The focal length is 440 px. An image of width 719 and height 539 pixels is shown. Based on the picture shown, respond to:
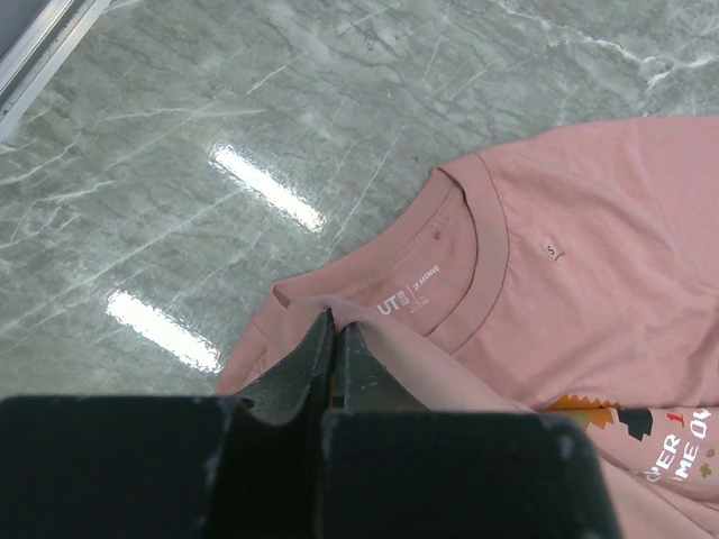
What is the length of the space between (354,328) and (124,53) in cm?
24.2

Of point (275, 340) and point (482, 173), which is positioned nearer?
point (275, 340)

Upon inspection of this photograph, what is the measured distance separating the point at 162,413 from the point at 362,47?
0.30 meters

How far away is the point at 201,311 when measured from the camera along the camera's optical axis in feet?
0.91

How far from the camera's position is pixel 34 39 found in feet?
0.84

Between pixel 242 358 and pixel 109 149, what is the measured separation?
0.495 ft

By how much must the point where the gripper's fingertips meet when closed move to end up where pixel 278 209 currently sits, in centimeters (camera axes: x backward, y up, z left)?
(-13.4, 5.8, 4.5)

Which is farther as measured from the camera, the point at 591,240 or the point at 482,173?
the point at 591,240

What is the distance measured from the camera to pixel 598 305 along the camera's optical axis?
0.33 meters

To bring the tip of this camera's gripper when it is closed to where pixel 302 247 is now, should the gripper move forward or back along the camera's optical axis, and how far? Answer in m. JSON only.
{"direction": "forward", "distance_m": 0.139}

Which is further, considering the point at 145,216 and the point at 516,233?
the point at 516,233

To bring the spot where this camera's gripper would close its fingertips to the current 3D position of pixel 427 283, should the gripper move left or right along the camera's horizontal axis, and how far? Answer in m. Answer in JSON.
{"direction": "right", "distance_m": 0.054}

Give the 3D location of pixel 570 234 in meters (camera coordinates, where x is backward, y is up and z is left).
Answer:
(-0.326, 0.029, -0.158)

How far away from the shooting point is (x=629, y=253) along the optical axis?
33.4 cm

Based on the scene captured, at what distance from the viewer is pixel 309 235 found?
28.8cm

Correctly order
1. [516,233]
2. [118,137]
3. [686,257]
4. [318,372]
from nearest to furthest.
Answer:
[318,372], [118,137], [516,233], [686,257]

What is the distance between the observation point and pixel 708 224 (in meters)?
0.35

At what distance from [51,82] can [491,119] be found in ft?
0.92

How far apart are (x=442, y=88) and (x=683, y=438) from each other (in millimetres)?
335

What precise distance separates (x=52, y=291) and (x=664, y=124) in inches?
17.51

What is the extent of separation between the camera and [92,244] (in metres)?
0.26

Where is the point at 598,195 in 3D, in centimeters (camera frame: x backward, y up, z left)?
(-32.4, 5.7, -17.9)

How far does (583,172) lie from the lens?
326 mm

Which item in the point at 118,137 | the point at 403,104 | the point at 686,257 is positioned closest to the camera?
the point at 118,137

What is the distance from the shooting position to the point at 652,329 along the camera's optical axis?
1.127 ft

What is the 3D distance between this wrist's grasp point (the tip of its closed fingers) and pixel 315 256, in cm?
14.5

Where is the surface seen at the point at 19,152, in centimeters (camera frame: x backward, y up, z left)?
(-25.3, 7.0, 19.7)
